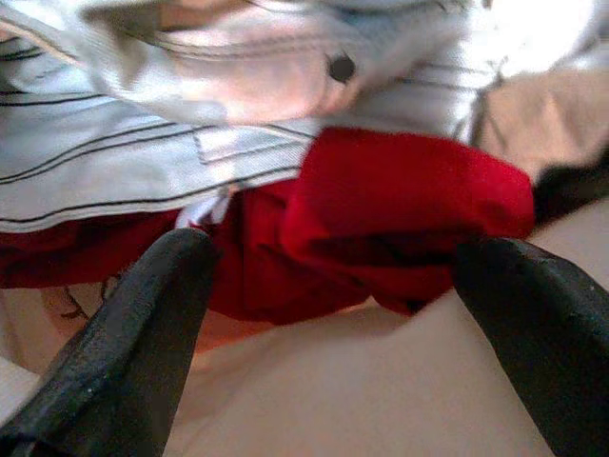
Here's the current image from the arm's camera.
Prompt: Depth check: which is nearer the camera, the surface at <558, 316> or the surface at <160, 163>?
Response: the surface at <558, 316>

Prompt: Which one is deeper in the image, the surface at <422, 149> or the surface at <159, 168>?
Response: the surface at <159, 168>

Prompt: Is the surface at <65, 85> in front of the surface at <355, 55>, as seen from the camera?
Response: no

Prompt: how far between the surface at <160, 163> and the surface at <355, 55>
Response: 7.2 cm

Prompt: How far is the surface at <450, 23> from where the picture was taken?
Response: 10.5 cm

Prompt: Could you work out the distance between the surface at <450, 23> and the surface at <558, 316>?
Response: 8.1 cm

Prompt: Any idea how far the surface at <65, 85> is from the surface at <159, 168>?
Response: 4.5 cm

